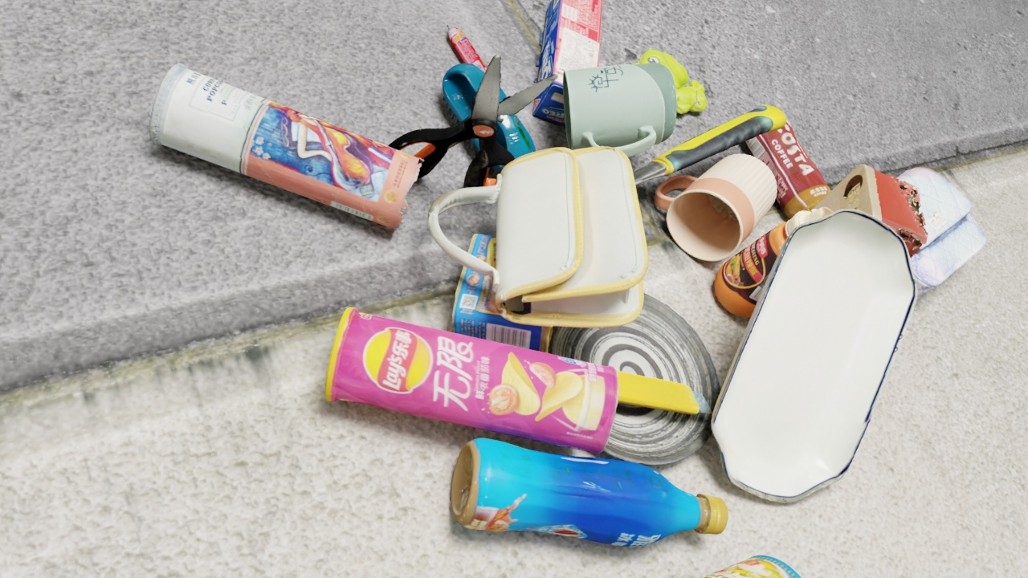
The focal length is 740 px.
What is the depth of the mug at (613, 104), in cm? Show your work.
Edges: (564, 109), (676, 109)
True size ≈ 11.3 cm
Size in the image = 676 - 564 = 112 px
Depth = focal length · true size / size in the image = 740 · 11.3 / 112 = 74.7 cm
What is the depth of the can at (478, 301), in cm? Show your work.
Edges: (453, 307), (552, 328)
True size ≈ 8.7 cm
Size in the image = √((552 - 453)² + (328 - 307)²) = 101 px
Depth = focal length · true size / size in the image = 740 · 8.7 / 101 = 63.7 cm
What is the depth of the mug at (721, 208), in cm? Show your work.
Edges: (680, 249), (765, 164)
True size ≈ 13.0 cm
Size in the image = √((765 - 680)² + (249 - 164)²) = 120 px
Depth = focal length · true size / size in the image = 740 · 13.0 / 120 = 80.2 cm
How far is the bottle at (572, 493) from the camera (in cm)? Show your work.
Edges: (451, 481), (727, 512)
True size ≈ 21.3 cm
Size in the image = √((727 - 451)² + (512 - 481)²) = 278 px
Depth = focal length · true size / size in the image = 740 · 21.3 / 278 = 56.7 cm
